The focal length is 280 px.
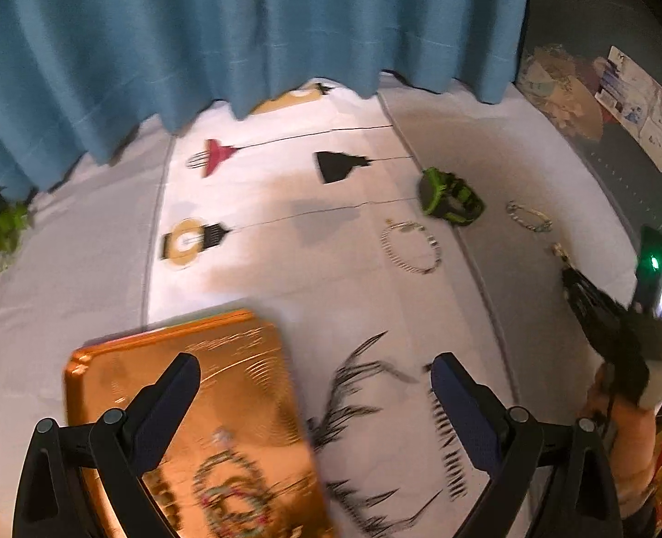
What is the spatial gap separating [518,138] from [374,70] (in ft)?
0.805

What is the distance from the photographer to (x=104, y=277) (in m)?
0.250

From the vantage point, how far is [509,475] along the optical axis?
0.144ft

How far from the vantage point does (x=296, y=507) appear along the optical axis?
0.156 meters

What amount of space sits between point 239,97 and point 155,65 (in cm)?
12.9

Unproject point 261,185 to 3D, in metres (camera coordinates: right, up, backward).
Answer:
(-0.077, 0.093, -0.300)

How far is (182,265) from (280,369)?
144 mm

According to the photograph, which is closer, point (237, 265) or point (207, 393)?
point (207, 393)

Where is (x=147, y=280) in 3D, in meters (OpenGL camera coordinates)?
(-0.188, -0.012, -0.248)

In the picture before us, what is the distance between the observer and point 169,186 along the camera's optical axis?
0.309 metres

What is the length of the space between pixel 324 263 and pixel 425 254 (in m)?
0.096

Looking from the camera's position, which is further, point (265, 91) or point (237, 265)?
point (265, 91)

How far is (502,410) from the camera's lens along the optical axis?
68 millimetres

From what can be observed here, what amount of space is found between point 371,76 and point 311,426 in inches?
16.60

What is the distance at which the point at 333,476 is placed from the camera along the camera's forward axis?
0.560 feet

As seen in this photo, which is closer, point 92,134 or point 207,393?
point 207,393

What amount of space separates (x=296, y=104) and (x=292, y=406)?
37.9 centimetres

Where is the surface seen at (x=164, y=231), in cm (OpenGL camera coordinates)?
(-18.5, 4.3, -27.6)

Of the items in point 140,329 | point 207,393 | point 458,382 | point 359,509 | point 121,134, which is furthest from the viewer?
point 121,134

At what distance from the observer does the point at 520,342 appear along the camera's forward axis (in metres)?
0.215

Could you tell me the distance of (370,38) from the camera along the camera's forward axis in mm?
276

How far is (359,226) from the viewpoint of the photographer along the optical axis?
272 millimetres

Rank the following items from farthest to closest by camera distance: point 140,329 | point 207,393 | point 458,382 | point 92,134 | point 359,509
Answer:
point 92,134 → point 140,329 → point 207,393 → point 359,509 → point 458,382
